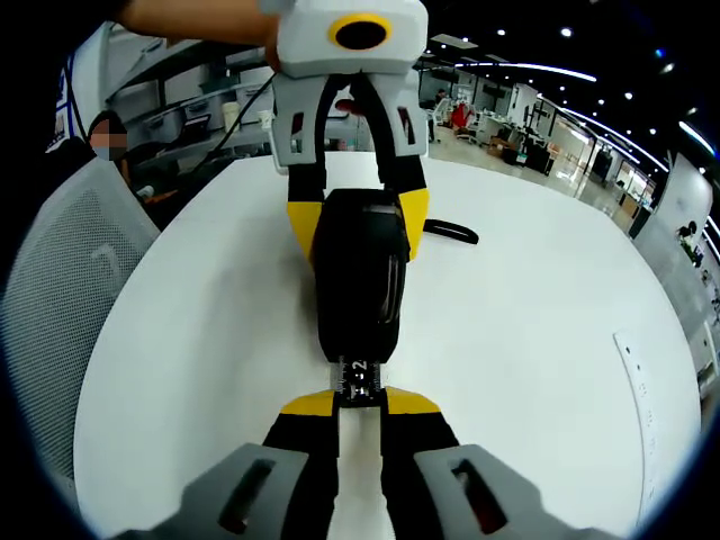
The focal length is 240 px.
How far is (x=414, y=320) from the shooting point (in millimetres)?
171

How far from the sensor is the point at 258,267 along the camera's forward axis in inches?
7.80

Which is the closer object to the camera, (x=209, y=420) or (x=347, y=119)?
(x=209, y=420)

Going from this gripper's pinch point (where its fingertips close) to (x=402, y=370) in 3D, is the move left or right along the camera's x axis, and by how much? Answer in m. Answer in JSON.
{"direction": "right", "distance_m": 0.020}

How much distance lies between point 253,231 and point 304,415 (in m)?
0.210

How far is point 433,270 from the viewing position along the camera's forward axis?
209 millimetres

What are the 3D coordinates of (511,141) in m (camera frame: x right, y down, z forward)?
(2.918, -2.715, 3.485)

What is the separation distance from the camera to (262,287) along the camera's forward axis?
0.598 ft

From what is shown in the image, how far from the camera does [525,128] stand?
3.399m

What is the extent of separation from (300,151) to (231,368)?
143 millimetres

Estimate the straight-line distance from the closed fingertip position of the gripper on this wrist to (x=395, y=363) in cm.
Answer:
2.7

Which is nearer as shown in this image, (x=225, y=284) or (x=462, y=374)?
(x=462, y=374)

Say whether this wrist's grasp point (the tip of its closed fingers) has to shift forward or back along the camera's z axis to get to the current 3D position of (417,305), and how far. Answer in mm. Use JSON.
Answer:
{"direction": "forward", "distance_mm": 56}

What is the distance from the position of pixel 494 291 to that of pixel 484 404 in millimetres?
107

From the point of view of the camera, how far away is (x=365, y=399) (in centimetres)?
11.5

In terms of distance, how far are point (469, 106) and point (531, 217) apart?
5484mm

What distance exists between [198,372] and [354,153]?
1.477ft

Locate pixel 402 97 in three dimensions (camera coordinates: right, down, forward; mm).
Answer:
(23, -108, 111)

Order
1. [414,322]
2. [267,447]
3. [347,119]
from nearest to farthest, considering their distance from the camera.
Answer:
[267,447], [414,322], [347,119]

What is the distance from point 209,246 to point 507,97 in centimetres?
663.7

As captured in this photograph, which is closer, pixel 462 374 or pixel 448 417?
pixel 448 417

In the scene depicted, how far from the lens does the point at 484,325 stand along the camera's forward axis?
170 mm

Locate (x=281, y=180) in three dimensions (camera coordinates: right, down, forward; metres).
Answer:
(-0.125, -0.148, 0.326)

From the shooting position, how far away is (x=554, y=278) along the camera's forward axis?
8.55 inches

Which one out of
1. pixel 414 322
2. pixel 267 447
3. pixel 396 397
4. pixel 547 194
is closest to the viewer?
pixel 267 447

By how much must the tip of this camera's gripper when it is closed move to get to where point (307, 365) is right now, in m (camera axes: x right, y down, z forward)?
(-0.040, -0.006, 0.016)

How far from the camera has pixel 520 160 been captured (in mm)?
3518
